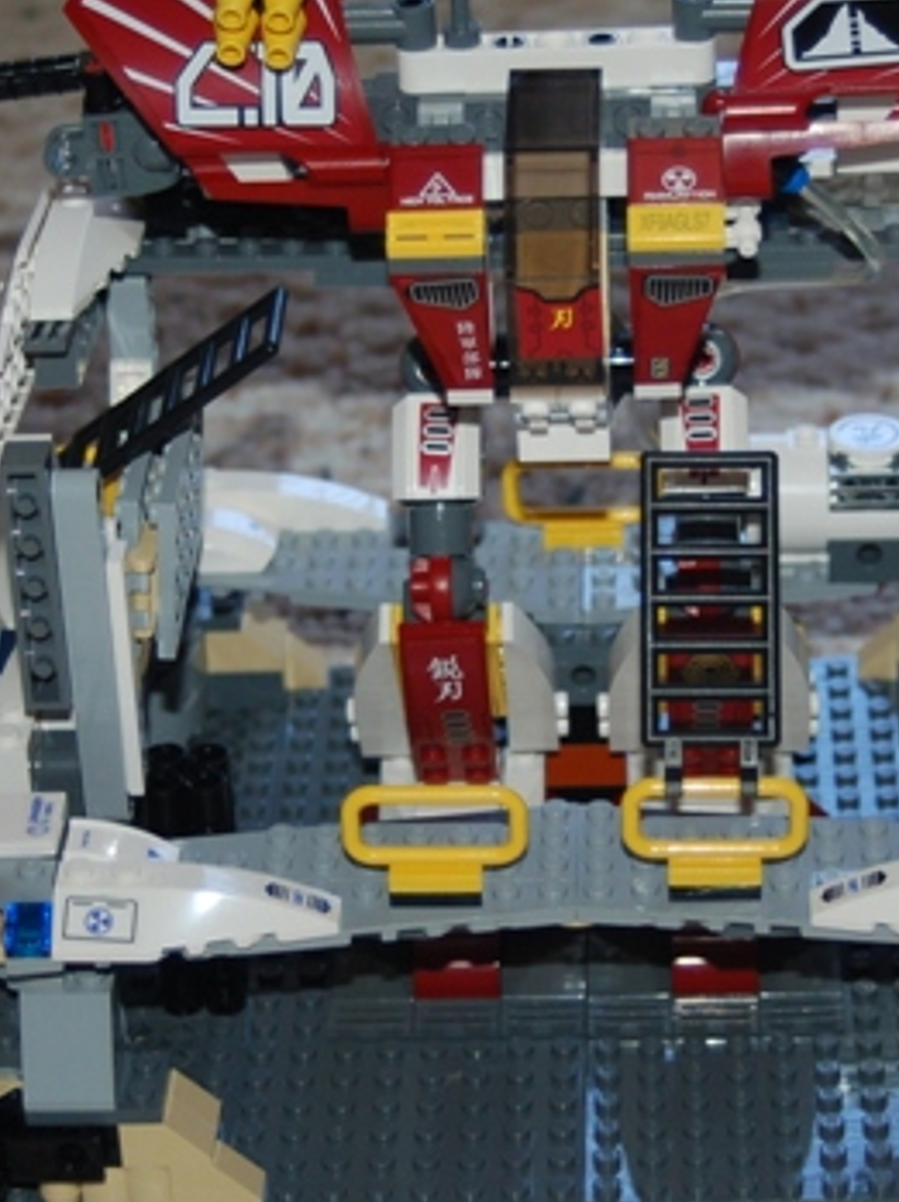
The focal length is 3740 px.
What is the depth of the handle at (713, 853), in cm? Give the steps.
Edge pixels: (621, 835), (810, 833)
Real size ≈ 3.3 cm
Apparent size = √((810 - 621)² + (835 - 833)²) = 189 px
Distance = focal length · real size / apparent size = 3740 · 3.3 / 189 = 65.3 cm
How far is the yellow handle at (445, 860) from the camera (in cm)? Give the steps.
Edge pixels: (340, 842), (529, 841)
Real size ≈ 3.2 cm
Apparent size = √((529 - 340)² + (842 - 841)²) = 189 px
Distance = focal length · real size / apparent size = 3740 · 3.2 / 189 = 63.3 cm
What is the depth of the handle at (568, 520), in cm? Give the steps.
Edge pixels: (502, 508), (635, 508)
Real size ≈ 2.6 cm
Apparent size = 635 - 502 = 133 px
Distance = focal length · real size / apparent size = 3740 · 2.6 / 133 = 73.1 cm
